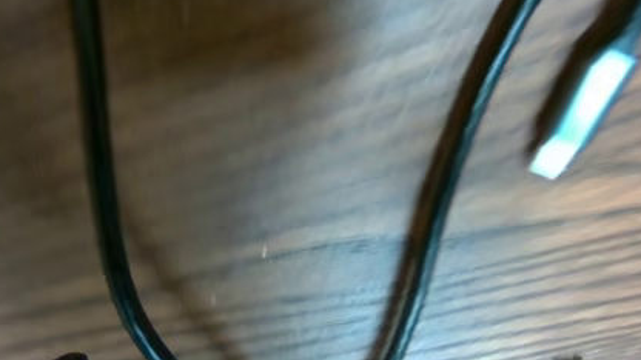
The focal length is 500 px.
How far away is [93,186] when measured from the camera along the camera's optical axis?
118 mm

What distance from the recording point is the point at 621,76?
11.3cm

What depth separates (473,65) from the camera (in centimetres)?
11.2

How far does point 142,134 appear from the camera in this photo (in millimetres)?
114

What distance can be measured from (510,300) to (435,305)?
0.071ft

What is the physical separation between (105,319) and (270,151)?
6.5 centimetres

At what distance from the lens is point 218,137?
0.378ft

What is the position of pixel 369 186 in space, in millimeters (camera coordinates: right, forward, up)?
(12, 122, -2)

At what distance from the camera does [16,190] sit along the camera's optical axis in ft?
0.383

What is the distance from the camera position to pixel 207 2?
10.4cm

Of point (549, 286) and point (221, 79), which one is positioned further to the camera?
point (549, 286)

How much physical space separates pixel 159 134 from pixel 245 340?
62 millimetres

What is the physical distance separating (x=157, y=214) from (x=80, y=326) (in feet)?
0.135

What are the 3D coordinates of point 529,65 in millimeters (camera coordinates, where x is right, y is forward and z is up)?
(47, 113, 26)

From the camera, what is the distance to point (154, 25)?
105 millimetres

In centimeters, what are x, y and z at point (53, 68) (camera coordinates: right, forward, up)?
(-5.6, 10.7, 2.3)

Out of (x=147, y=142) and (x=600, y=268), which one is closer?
(x=147, y=142)

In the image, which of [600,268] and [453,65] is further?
[600,268]

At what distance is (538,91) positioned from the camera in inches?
4.54

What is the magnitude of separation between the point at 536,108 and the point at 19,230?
0.415ft
